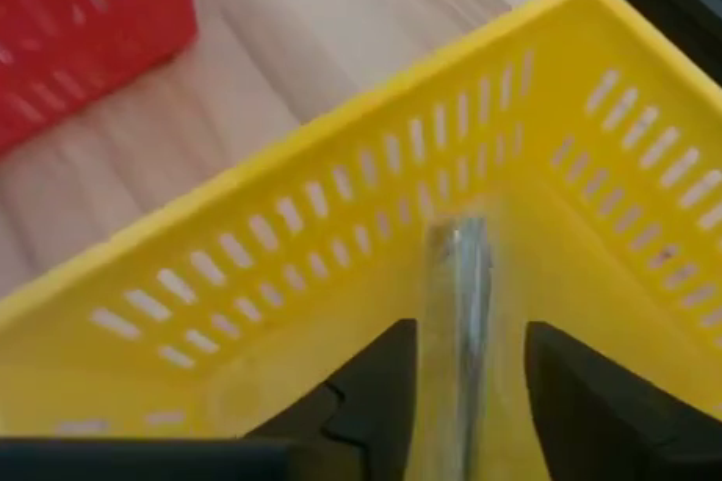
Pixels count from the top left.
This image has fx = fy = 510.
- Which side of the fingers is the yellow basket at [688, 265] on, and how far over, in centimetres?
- 5.7 centimetres to the right
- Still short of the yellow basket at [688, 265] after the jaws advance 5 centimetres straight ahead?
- no
